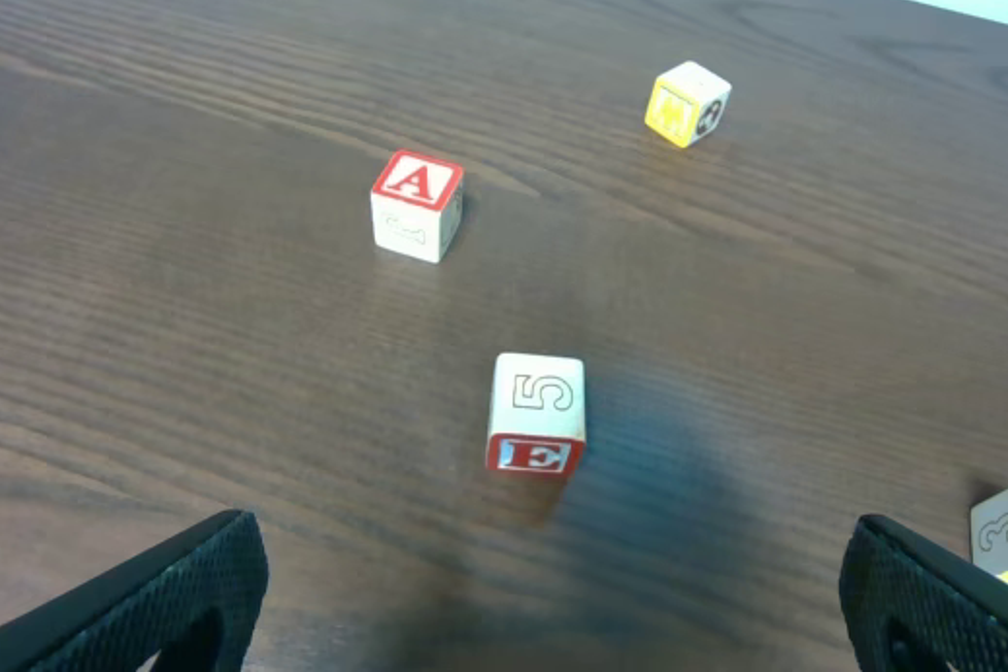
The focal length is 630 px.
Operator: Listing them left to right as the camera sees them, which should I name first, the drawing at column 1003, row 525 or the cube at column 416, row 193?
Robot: the cube
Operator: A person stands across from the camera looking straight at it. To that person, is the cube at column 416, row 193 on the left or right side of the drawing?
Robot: right
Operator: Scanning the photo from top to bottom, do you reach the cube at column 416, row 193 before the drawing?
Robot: yes
